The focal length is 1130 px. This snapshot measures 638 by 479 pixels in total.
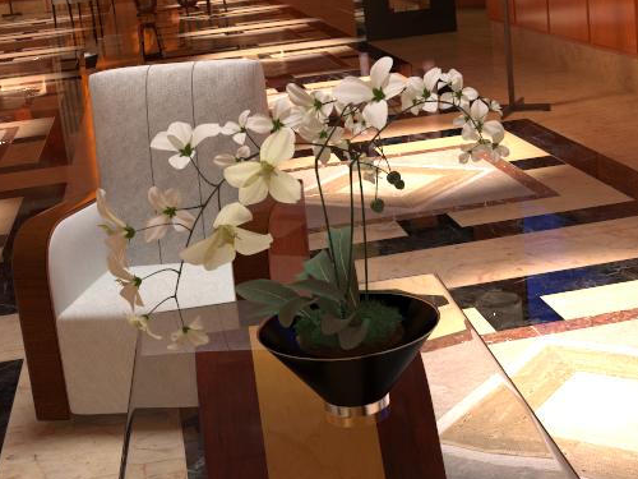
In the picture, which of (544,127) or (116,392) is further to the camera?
(544,127)

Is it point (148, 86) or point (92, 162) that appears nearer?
point (148, 86)

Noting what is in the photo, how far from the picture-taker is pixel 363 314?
2.08 meters

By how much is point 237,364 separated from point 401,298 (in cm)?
40

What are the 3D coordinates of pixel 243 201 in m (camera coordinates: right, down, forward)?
(-0.13, -0.07, 1.92)

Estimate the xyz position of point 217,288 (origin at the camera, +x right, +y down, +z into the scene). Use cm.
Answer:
(-29, 14, 324)

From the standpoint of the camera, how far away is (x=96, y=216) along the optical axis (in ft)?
11.5

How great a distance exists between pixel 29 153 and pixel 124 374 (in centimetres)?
467

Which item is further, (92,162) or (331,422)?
(92,162)

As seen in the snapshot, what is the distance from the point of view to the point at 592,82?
793 centimetres

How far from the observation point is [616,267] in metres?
4.14

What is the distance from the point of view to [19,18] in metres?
20.7

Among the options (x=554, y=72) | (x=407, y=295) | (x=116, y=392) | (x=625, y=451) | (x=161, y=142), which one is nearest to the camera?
(x=161, y=142)

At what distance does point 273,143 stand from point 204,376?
64cm

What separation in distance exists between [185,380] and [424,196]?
10.6 ft

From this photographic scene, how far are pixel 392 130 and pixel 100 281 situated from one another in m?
3.84

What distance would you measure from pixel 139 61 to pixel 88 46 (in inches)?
97.7

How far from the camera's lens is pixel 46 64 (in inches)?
502

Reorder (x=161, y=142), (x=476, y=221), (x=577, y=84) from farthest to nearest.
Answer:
(x=577, y=84) → (x=476, y=221) → (x=161, y=142)

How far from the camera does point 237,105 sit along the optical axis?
3418 mm

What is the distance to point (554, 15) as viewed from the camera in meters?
8.45

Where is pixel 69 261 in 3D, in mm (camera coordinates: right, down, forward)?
(-713, 59, 3280)

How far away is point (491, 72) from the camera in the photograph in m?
8.86
